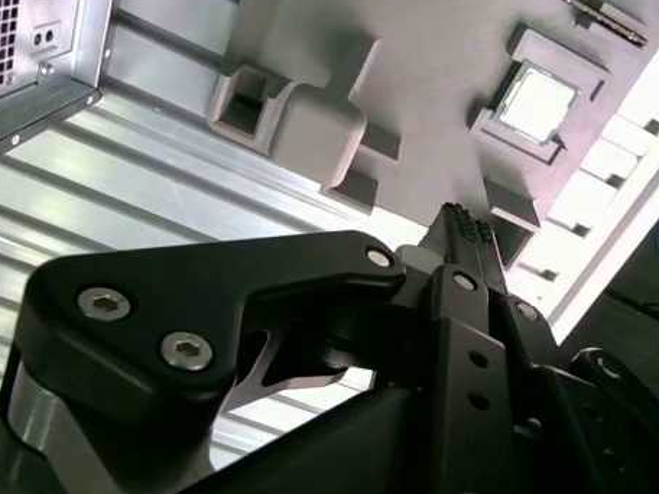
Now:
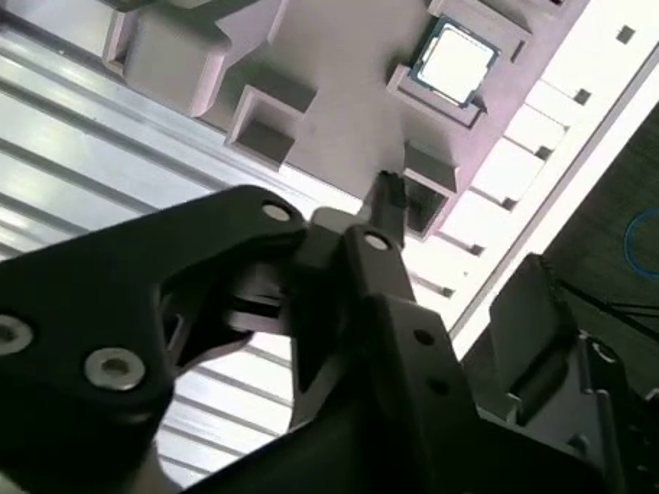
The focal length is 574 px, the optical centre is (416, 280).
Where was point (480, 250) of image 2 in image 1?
[553, 275]
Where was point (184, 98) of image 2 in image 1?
[325, 172]
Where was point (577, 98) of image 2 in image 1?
[648, 128]
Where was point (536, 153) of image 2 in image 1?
[608, 181]
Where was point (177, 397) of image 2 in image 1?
[257, 425]
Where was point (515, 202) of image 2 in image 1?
[588, 229]
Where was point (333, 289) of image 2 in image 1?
moved
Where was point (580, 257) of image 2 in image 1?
hidden
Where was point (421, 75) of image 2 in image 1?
[503, 117]
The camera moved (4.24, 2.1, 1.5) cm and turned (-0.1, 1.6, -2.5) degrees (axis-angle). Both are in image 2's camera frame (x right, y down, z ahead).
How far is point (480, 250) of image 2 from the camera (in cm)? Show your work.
Same point in image 1: (553, 275)
Lens distortion: small
Without the rotation = (553, 275) rotated by (0.1, -1.6, 2.5) degrees = (536, 280)
Parallax in x = 536 - 480 = 56 px
Pixels from centre = 536 - 416 = 120 px
Depth = (focal length * move right - pixels from centre * move ahead) / parallax = (574 * 4.24 - 120 * 1.5) / 56 = (2433.76 - 180) / 56 = 2253.76 / 56 = 40.2 cm
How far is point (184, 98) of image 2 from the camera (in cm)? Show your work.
Same point in image 1: (325, 172)
Lens distortion: small
Without the rotation = (325, 172) rotated by (0.1, -1.6, 2.5) degrees = (313, 166)
Parallax in x = 313 - 184 = 129 px
Pixels from centre = 313 - 416 = -103 px
Depth = (focal length * move right - pixels from centre * move ahead) / parallax = (574 * 4.24 - (-103) * 1.5) / 129 = (2433.76 - (-154.5)) / 129 = 2588.26 / 129 = 20.1 cm
